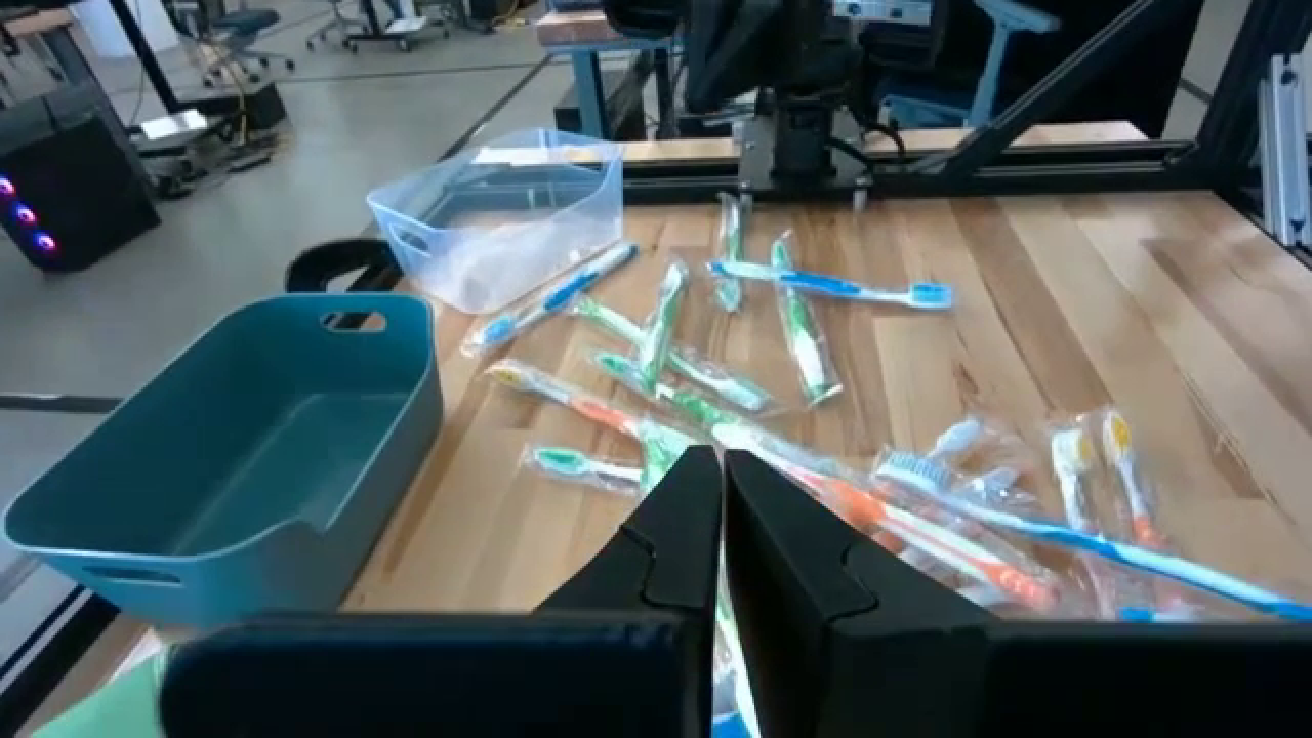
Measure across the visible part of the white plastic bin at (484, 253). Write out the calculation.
True span ~ 20.9 cm
Edge pixels: (400, 265), (622, 169)
Apparent span = sqrt((622 - 400)**2 + (265 - 169)**2) = 242 px
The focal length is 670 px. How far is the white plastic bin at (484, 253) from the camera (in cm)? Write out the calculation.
Distance = focal length * true span / apparent span = 670 * 20.9 / 242 = 57.9 cm
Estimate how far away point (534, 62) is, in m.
4.66
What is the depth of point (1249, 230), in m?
0.53
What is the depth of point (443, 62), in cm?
497.6
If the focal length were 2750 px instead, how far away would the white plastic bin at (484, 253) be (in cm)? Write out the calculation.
Distance = focal length * true span / apparent span = 2750 * 20.9 / 242 = 237.5 cm
